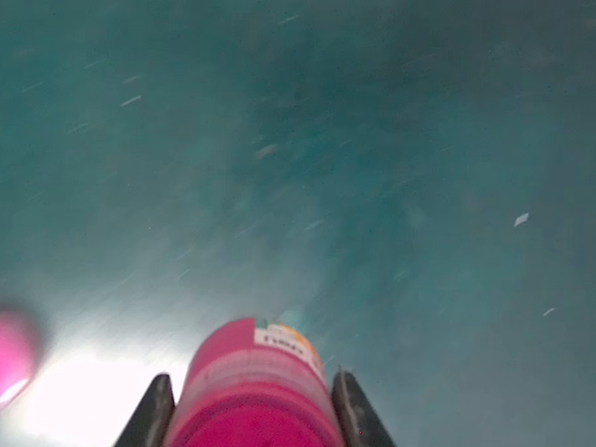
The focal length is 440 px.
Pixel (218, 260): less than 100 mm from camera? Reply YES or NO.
NO

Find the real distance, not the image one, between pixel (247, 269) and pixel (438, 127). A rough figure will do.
100 mm

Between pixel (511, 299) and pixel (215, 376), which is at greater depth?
pixel (511, 299)

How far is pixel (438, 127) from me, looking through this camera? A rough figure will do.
193 mm

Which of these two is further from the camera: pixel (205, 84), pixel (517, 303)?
pixel (517, 303)

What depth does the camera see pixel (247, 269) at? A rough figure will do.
197 mm

